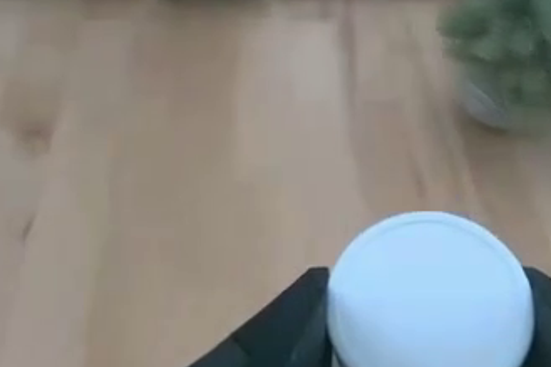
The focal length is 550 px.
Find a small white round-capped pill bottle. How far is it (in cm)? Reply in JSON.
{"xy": [431, 319], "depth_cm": 9.5}
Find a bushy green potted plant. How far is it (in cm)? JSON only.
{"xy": [538, 31], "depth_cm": 37.4}
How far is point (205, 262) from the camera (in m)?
0.38
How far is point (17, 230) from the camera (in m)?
0.38
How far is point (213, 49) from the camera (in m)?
0.50
